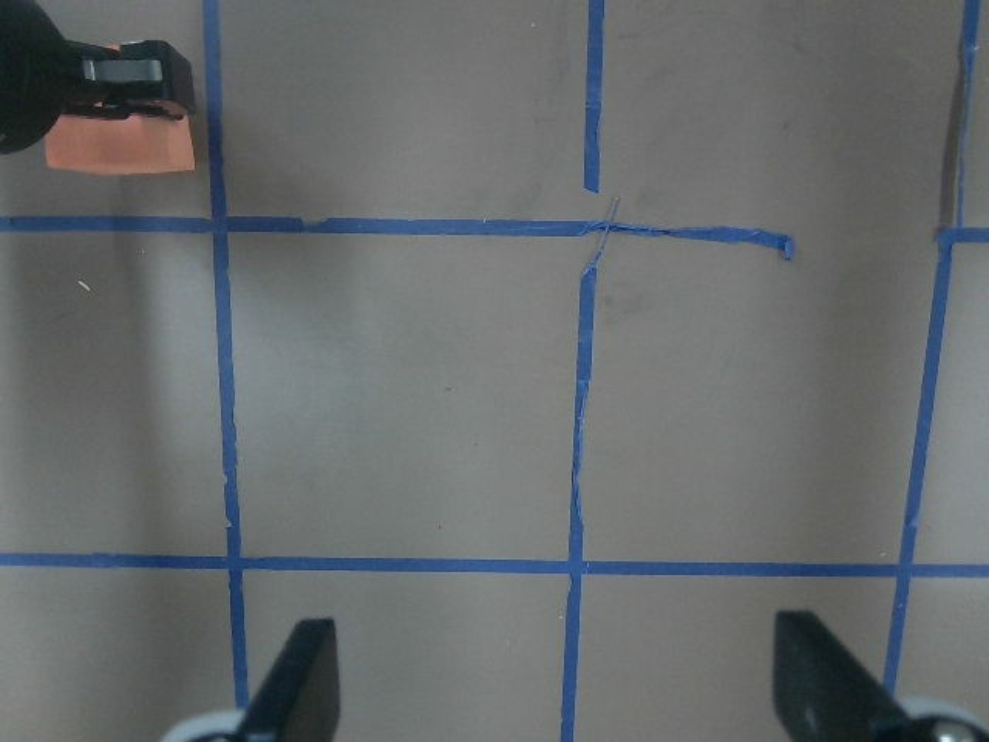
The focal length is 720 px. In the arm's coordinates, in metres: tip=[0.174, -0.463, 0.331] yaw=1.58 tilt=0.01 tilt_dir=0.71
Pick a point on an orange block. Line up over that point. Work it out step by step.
Orange block: at (139, 146)
Where the gripper would land: (516, 403)
Gap right in the picture ≈ -0.213 m
Gap up in the picture ≈ 0.164 m
Picture right, in the arm's axes = (cos(yaw), sin(yaw)) = (cos(1.58), sin(1.58)) = (-0.009, 1.000)
Picture up, in the arm's axes = (-sin(yaw), cos(yaw)) = (-1.000, -0.009)
Move = gap right × picture right + gap up × picture up = -0.213 × (-0.009, 1.000) + 0.164 × (-1.000, -0.009) = (-0.162, -0.214) m
Target = tip + move = (0.174, -0.463) + (-0.162, -0.214) = (0.012, -0.677) m
Length of the move = √((-0.162)² + (-0.214)²) = 0.268 m
Lined up to begin with (within 0.02 m)? 0.268 ≥ 0.02, so no
